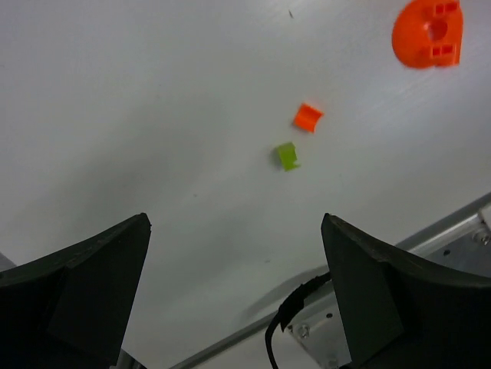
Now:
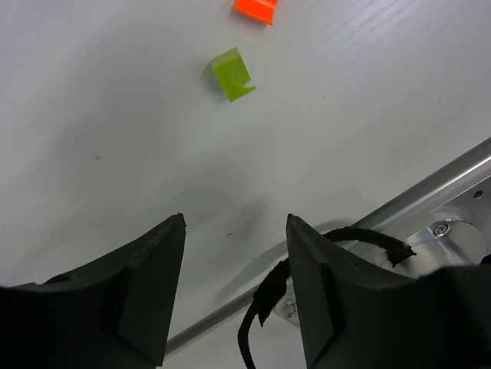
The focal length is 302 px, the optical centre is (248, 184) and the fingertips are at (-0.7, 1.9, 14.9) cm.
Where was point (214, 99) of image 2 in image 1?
[274, 169]
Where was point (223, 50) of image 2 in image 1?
[283, 142]
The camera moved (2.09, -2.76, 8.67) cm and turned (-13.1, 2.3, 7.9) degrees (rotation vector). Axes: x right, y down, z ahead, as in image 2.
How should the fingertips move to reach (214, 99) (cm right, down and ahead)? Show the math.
Match in image 1: (274, 169)
Lens distortion: small
Corrected for the turn = (274, 169) rotated by (13.1, -2.3, -7.9) degrees = (255, 95)
Parallax in x = 255 − 214 = 41 px
Pixels from centre = 255 − 248 = 7 px
Depth = (focal length × move right − pixels from centre × move ahead) / parallax = (302 × 2.09 − 7 × 8.67) / 41 = (631.18 − 60.69) / 41 = 570.49 / 41 = 13.9 cm
Right of the camera = (x − centre x) × depth / focal length = (214 − 248) × 13.9 / 302 = -1.6 cm
Down from the camera = (y − centre y) × depth / focal length = (99 − 184) × 13.9 / 302 = -3.9 cm
From the fingertips = (right, down, depth) − fingertips = (-1.6, -3.9, 13.9) − (-0.7, 1.9, 14.9) = (-0.9, -5.8, -1.0) cm
Is that point where the fingertips would close? no
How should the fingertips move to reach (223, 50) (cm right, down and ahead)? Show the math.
Match in image 1: (283, 142)
Lens distortion: small
Corrected for the turn = (283, 142) rotated by (13.1, -2.3, -7.9) degrees = (261, 65)
Parallax in x = 261 − 223 = 38 px
Pixels from centre = 261 − 248 = 13 px
Depth = (focal length × move right − pixels from centre × move ahead) / parallax = (302 × 2.09 − 13 × 8.67) / 38 = (631.18 − 112.71) / 38 = 518.47 / 38 = 13.6 cm
Right of the camera = (x − centre x) × depth / focal length = (223 − 248) × 13.6 / 302 = -1.1 cm
Down from the camera = (y − centre y) × depth / focal length = (50 − 184) × 13.6 / 302 = -6.0 cm
From the fingertips = (right, down, depth) − fingertips = (-1.1, -6.0, 13.6) − (-0.7, 1.9, 14.9) = (-0.4, -7.9, -1.3) cm
Is that point where the fingertips would close? no
